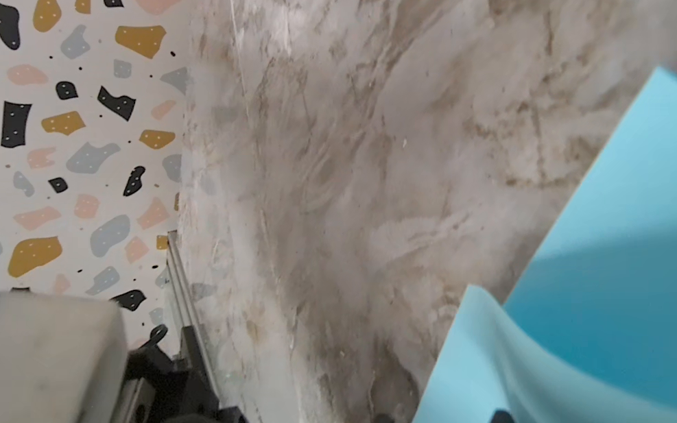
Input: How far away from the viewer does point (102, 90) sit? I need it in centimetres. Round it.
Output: Estimated at 66 cm.
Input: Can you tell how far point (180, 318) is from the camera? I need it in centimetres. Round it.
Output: Approximately 64 cm.
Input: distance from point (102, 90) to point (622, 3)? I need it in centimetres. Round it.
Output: Straight line: 68 cm.
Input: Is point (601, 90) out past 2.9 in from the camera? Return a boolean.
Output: true
